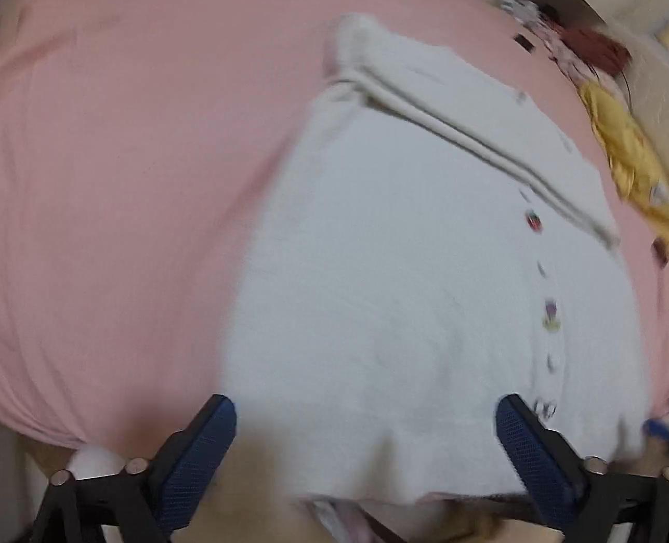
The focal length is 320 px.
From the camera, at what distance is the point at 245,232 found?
175 millimetres

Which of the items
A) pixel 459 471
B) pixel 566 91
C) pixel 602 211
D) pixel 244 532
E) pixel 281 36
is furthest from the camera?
pixel 566 91

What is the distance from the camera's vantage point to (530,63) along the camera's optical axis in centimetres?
63.1

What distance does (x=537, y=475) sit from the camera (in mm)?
62

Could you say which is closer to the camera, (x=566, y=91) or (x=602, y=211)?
(x=602, y=211)

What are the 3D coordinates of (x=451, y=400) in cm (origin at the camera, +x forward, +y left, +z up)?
(17.1, -6.9, -7.6)

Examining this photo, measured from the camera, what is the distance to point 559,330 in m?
0.23

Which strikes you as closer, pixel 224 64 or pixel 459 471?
pixel 459 471

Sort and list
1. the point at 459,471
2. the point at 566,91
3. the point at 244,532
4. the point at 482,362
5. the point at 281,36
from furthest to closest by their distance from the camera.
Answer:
the point at 566,91, the point at 281,36, the point at 482,362, the point at 459,471, the point at 244,532

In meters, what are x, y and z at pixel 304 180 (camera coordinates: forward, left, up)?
(0.193, 0.019, 0.056)

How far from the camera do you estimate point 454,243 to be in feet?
0.72

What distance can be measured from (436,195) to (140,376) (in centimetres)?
22.8

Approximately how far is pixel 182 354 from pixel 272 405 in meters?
0.05

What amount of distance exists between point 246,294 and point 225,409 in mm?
69

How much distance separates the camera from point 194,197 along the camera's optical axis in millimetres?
175

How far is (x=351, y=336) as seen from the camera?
165 millimetres

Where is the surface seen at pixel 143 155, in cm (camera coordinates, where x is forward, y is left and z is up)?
(17.5, 12.7, 7.9)

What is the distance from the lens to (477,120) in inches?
12.29

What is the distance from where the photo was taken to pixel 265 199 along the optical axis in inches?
7.42

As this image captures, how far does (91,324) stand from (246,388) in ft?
0.30

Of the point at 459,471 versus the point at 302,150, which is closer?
the point at 459,471

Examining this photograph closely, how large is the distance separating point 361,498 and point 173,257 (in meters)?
0.16

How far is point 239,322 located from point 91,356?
84mm
